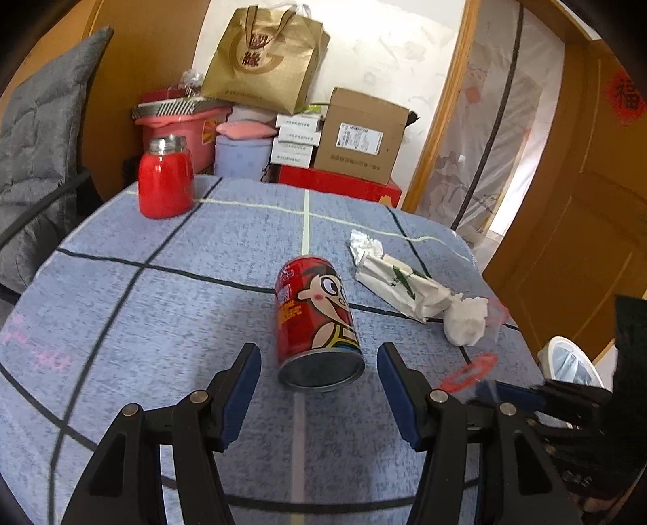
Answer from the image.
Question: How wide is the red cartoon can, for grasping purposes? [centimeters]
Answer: around 4.6 centimetres

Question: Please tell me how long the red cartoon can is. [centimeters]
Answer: around 9.3 centimetres

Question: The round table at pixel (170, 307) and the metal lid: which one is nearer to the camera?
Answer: the round table

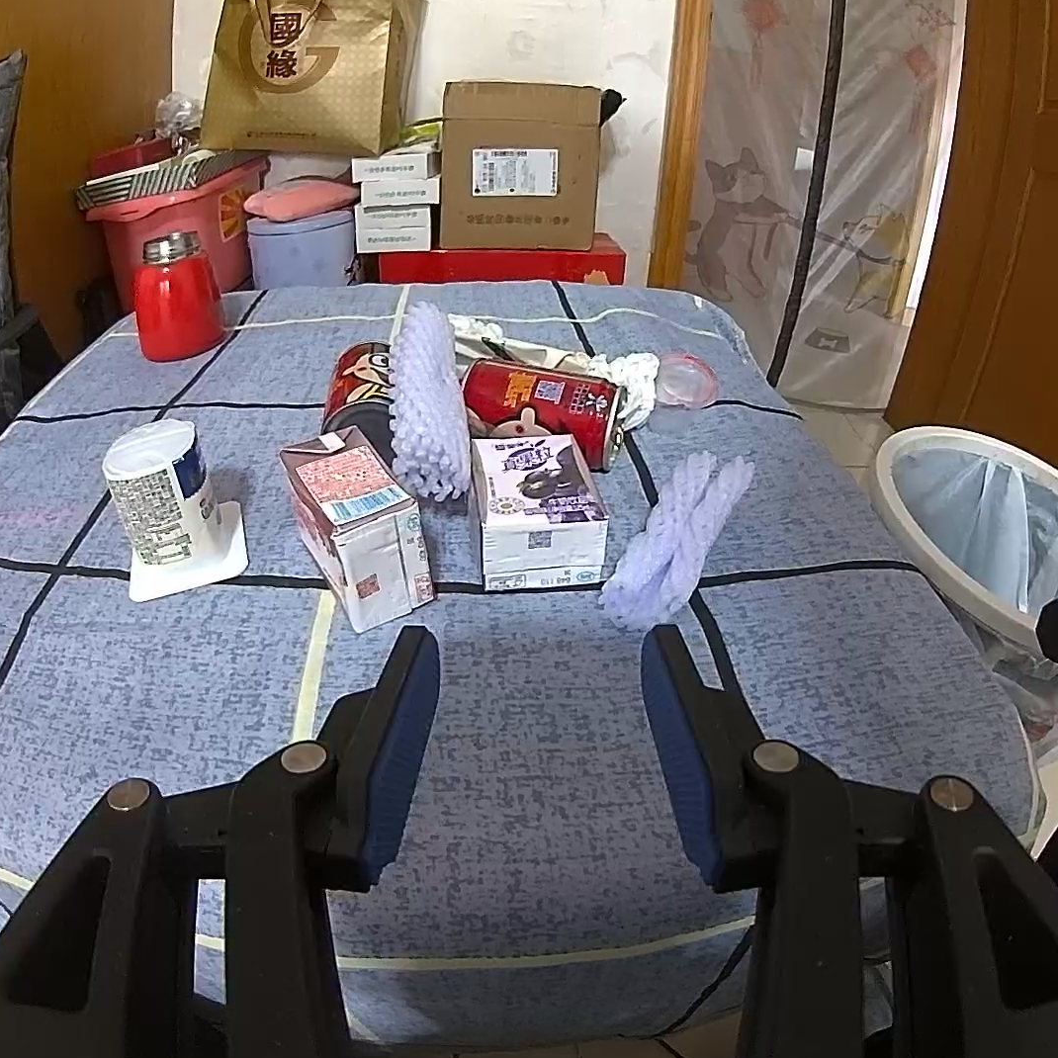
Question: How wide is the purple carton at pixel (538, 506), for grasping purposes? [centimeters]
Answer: around 5.3 centimetres

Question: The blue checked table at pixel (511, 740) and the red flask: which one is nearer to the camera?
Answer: the blue checked table

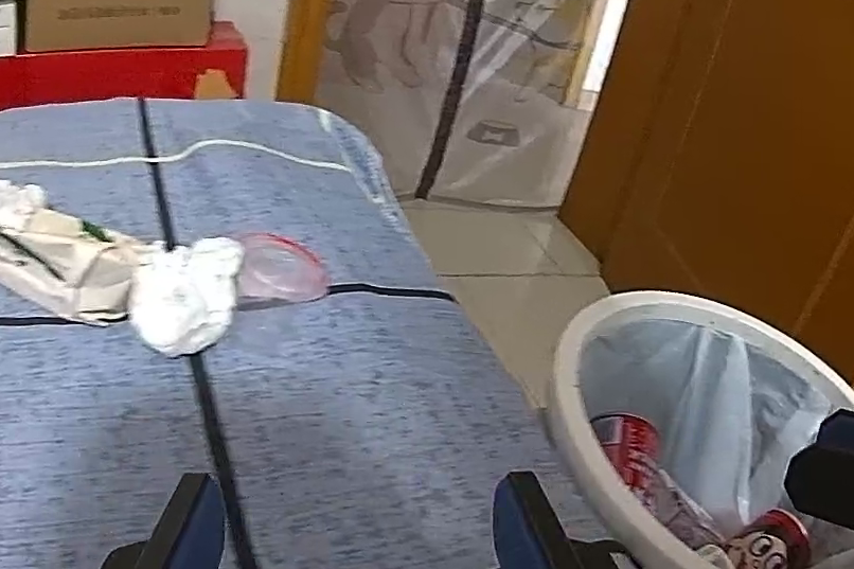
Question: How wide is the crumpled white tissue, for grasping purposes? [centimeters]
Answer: around 4.5 centimetres

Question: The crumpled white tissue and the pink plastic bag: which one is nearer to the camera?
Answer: the crumpled white tissue

